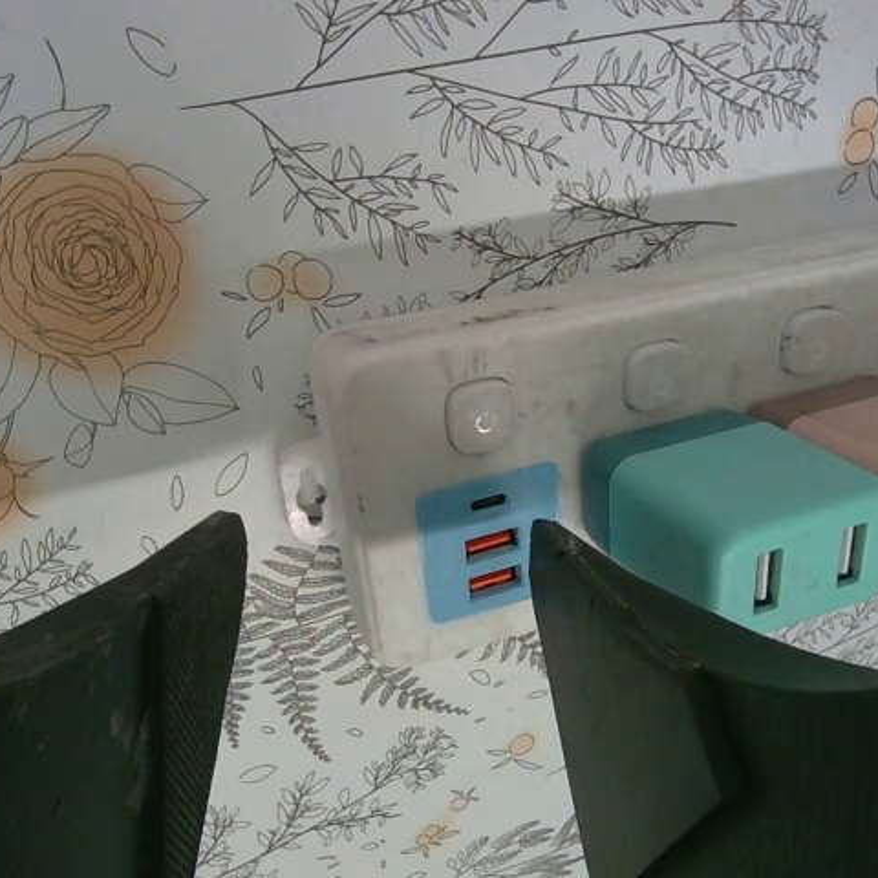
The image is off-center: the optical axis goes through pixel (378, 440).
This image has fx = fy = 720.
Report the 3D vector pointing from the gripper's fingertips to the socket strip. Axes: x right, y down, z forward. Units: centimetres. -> (4.9, -3.7, 0.6)
